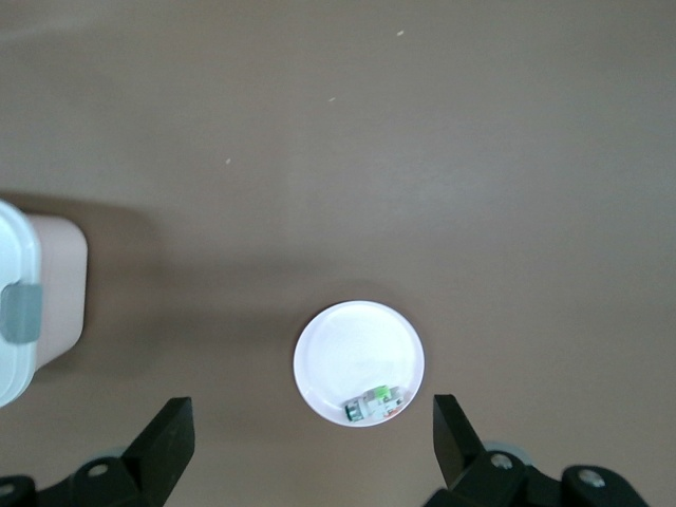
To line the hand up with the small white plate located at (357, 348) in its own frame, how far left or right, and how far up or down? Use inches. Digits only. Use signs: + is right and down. [+1.6, +4.9]
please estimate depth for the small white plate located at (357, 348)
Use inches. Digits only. 23.3
